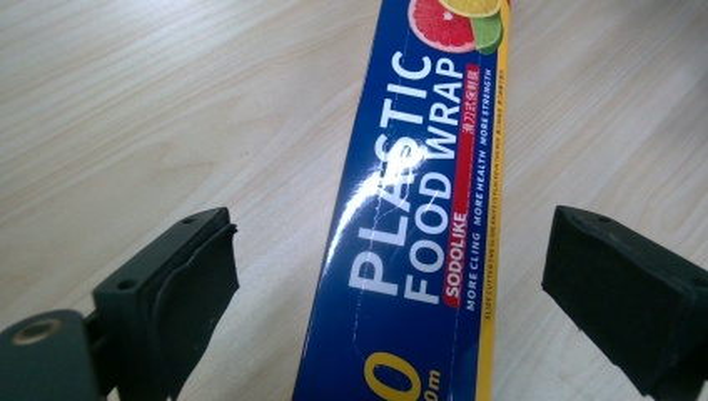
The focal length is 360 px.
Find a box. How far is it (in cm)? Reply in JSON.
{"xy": [399, 341], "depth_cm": 9.6}
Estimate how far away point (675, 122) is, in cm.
20.0
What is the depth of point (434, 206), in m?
0.109
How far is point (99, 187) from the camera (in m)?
0.154
